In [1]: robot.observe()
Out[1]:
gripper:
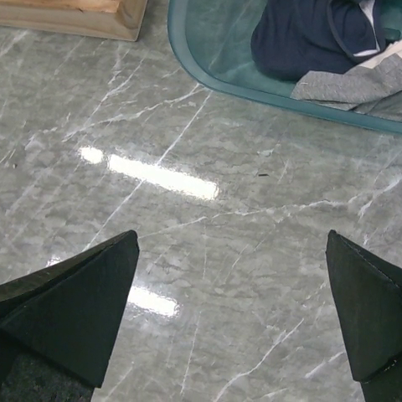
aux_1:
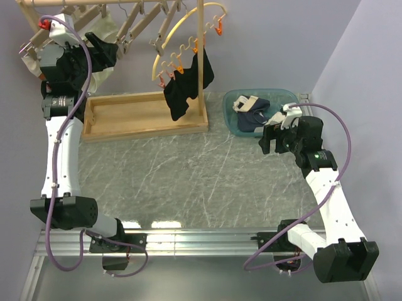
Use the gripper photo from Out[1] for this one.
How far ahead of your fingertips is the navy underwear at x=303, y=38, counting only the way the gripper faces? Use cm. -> 28.8 centimetres
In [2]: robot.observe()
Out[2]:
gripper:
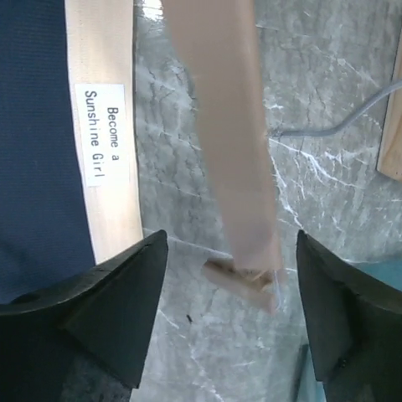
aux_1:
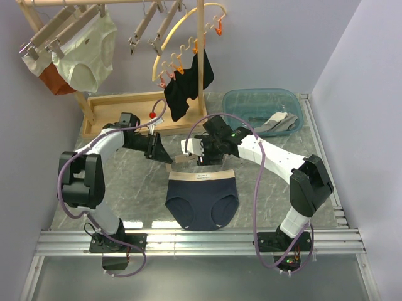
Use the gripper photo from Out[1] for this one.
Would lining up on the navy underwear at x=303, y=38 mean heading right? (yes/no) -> yes
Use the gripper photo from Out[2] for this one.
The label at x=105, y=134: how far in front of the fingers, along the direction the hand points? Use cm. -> 8.3 centimetres
